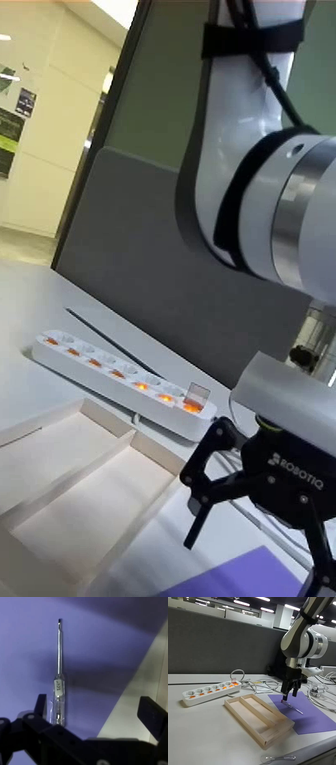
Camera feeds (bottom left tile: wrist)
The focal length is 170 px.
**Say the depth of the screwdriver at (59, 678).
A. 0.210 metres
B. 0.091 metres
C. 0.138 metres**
A.

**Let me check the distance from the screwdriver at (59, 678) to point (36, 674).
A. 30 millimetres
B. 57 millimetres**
A.

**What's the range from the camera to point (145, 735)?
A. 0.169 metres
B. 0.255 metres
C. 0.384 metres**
B.

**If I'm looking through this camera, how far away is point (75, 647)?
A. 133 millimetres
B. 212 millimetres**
B.

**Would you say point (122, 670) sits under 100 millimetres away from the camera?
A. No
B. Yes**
A.

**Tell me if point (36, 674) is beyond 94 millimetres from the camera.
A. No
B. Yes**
B.

